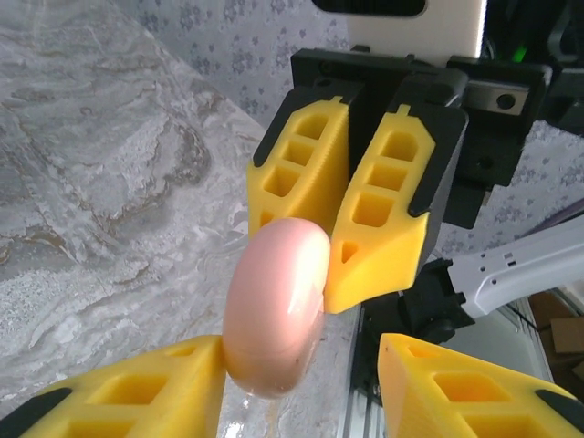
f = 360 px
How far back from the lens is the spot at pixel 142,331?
12.8 in.
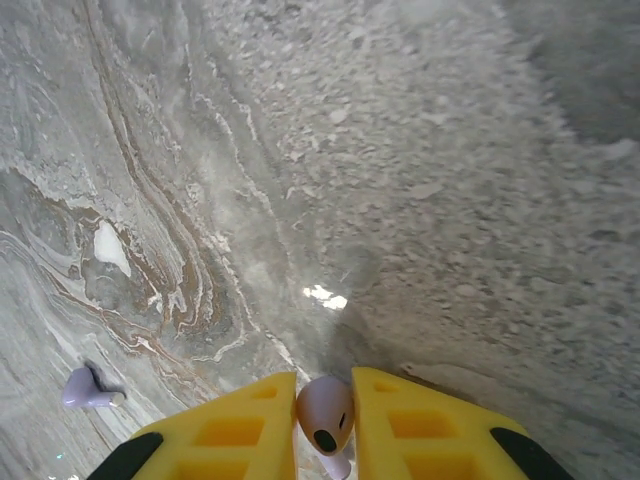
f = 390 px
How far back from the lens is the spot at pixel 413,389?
3.0 in.
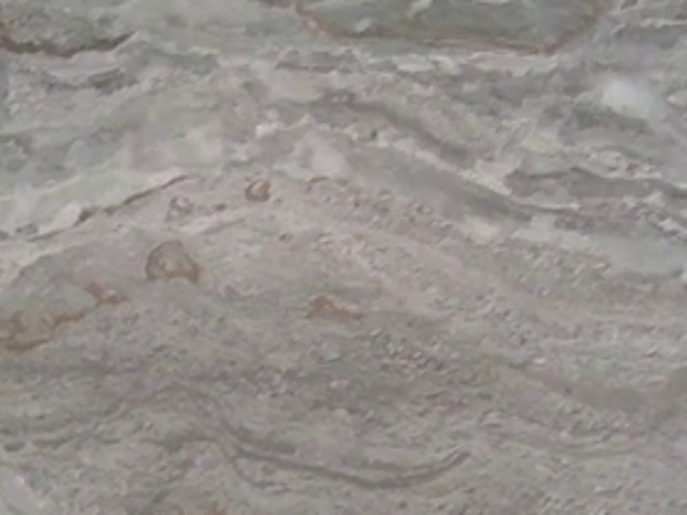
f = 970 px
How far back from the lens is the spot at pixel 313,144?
10.9 in.
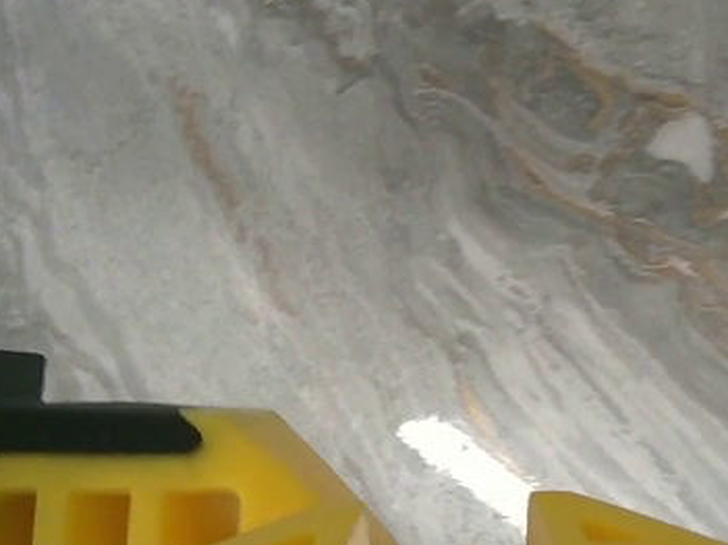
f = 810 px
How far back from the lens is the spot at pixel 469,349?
11.1 in.
